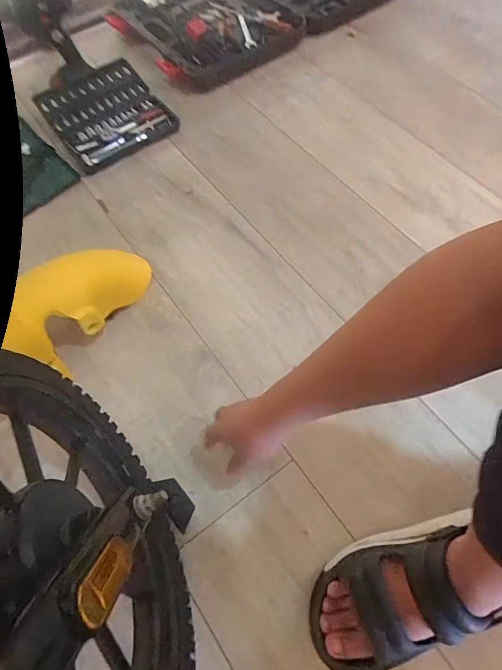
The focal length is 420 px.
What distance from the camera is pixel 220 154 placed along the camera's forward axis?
84.5 cm

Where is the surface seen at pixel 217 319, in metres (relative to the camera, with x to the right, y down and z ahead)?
(-0.055, -0.025, 0.684)

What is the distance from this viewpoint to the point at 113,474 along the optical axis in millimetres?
503

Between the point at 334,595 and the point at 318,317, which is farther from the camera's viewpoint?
the point at 318,317

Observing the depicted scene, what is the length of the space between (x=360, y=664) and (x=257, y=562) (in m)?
0.149

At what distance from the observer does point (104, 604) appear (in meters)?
0.232

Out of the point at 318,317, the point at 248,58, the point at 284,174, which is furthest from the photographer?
the point at 248,58

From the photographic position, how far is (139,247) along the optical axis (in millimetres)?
756

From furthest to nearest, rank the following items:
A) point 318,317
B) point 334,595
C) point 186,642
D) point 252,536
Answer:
1. point 318,317
2. point 252,536
3. point 334,595
4. point 186,642

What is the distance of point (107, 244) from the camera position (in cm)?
76.6

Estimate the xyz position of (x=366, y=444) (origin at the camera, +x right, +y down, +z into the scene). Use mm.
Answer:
(162, 153, 588)

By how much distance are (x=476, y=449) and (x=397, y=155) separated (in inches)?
22.63

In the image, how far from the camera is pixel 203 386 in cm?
63.0

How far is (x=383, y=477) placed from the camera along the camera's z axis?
56.1 centimetres

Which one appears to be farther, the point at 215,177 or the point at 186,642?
the point at 215,177

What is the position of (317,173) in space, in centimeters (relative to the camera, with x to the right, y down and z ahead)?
(12.9, -31.3, 81.6)

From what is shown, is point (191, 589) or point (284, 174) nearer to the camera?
point (191, 589)

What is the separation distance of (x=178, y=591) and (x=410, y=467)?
33.0cm

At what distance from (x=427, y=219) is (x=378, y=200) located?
0.315 feet

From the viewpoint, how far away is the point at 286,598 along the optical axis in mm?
505

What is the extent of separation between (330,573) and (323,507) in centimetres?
8.1

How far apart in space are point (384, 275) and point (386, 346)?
18.08 inches

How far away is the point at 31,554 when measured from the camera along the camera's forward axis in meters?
0.315
